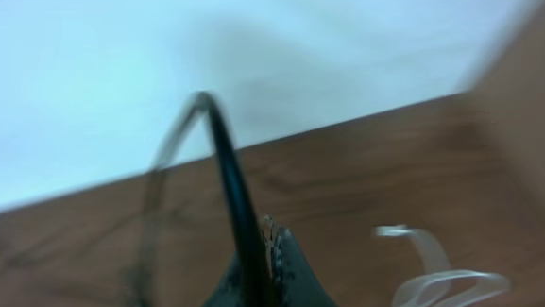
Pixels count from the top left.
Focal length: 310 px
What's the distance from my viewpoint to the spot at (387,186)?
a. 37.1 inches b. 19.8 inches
b.
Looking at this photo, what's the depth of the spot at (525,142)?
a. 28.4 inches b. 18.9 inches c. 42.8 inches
b.
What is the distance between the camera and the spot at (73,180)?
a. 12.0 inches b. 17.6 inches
b.
